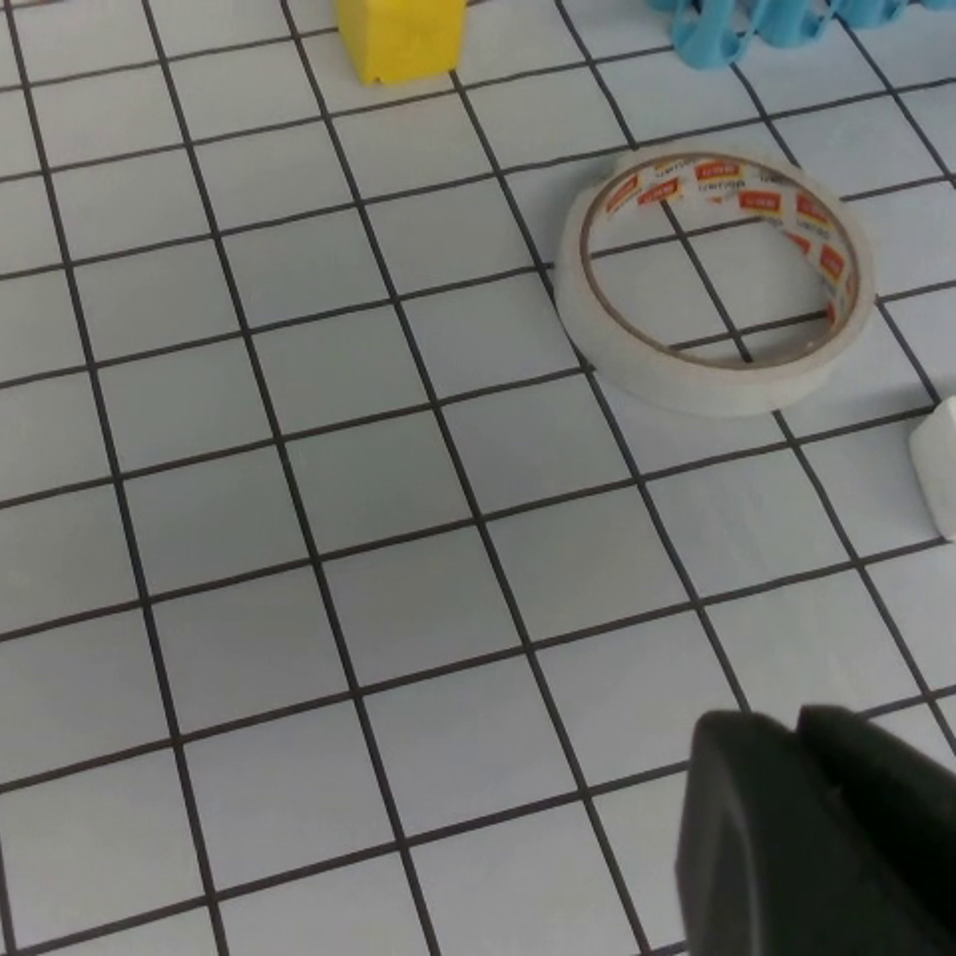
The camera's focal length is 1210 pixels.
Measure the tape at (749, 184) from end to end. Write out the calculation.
Physical span: about 9.6 cm
Endpoints: (560, 250), (869, 312)
Apparent span = sqrt((869 - 560)^2 + (312 - 250)^2) = 315 px
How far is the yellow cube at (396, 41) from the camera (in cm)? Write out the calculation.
Physical span: about 4.3 cm
Endpoints: (345, 41), (461, 41)
Apparent span = 461 - 345 = 116 px
Distance from the camera = focal length * physical span / apparent span = 1210 * 4.3 / 116 = 44.9 cm
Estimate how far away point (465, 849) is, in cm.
31.7
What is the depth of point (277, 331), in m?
0.399
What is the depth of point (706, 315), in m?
0.402
